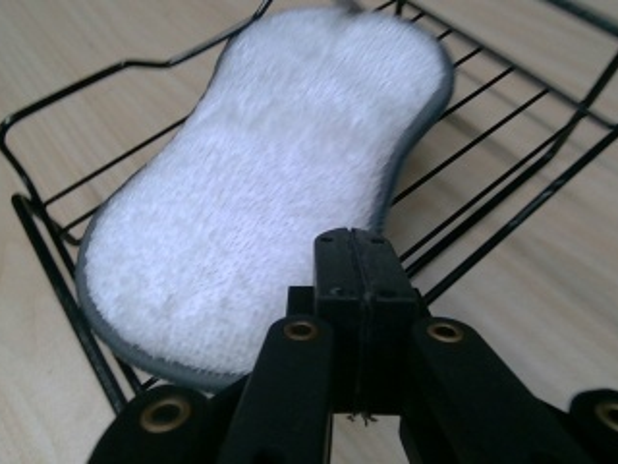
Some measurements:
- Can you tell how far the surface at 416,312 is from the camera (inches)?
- Looks like 2.9 inches.
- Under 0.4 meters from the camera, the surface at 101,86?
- Yep.
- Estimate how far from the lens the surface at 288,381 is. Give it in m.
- Approximately 0.058 meters.
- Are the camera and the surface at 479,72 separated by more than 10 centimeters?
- Yep.
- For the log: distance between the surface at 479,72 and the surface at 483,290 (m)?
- The distance is about 0.128 meters.
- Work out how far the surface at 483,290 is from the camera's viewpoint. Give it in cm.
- Around 16.7 centimeters.
